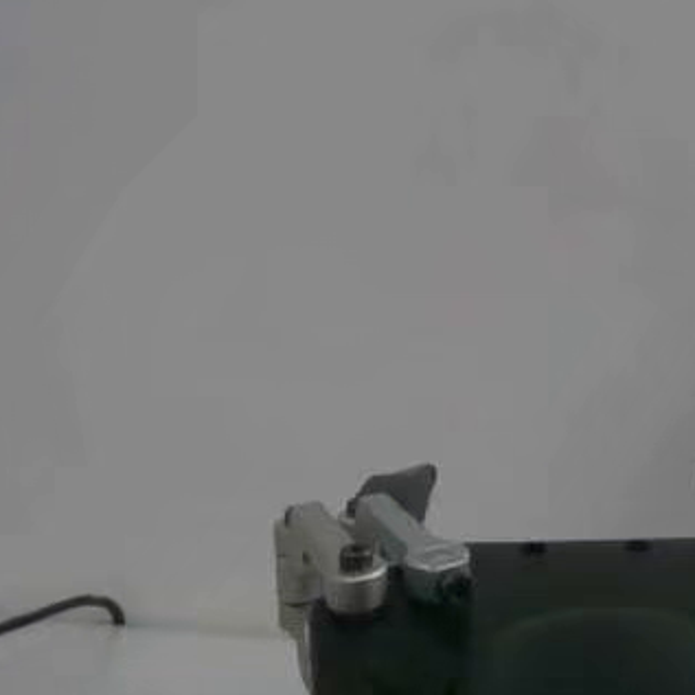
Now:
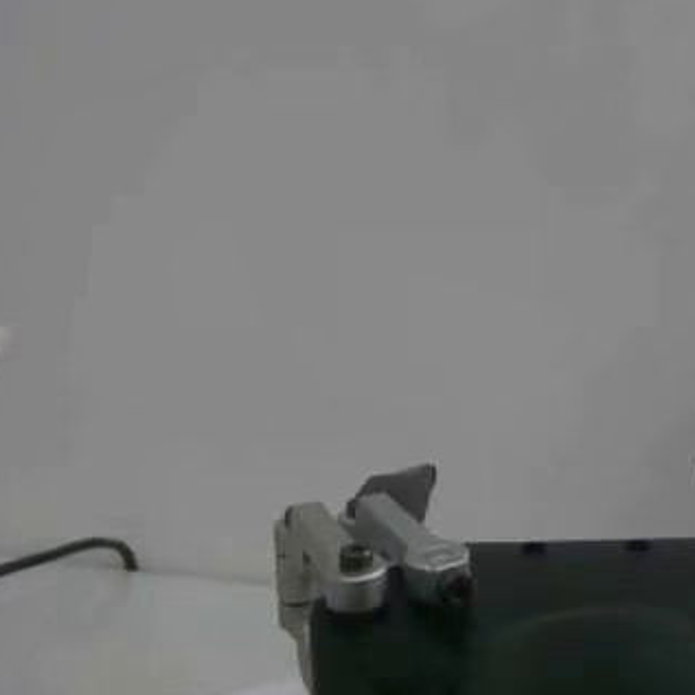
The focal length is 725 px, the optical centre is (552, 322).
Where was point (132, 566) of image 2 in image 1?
[120, 622]
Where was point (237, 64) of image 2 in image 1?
[213, 128]
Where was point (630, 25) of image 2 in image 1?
[594, 73]
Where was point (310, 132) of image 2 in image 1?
[285, 190]
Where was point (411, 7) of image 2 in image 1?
[380, 66]
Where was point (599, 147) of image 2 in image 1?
[569, 193]
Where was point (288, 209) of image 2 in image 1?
[266, 265]
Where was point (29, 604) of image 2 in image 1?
[16, 666]
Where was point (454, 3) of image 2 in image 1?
[422, 60]
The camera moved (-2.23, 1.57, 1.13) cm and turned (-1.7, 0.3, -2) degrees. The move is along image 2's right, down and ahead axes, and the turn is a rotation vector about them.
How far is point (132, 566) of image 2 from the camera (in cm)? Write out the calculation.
Match in image 1: (120, 622)
Lens distortion: small
With the camera's turn undone = (120, 622) rotated by (1.7, -0.3, 2) degrees = (110, 583)
Parallax in x = 110 − 132 = -22 px
Pixels from centre = 110 − 552 = -442 px
Depth = (focal length × move right − pixels from centre × move ahead) / parallax = (725 × (-2.23) − (-442) × 1.13) / (-22) = (-1616.75 − (-499.46)) / (-22) = -1117.29 / (-22) = 50.8 cm
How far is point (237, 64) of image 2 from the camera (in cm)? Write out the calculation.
Match in image 1: (213, 128)
Lens distortion: small
With the camera's turn undone = (213, 128) rotated by (1.7, -0.3, 2) degrees = (213, 92)
Parallax in y = 92 − 64 = 28 px
Pixels from centre = 92 − 322 = -230 px
Depth = (focal length × move down − pixels from centre × move ahead) / parallax = (725 × 1.57 − (-230) × 1.13) / 28 = (1138.25 − (-259.9)) / 28 = 1398.15 / 28 = 49.9 cm
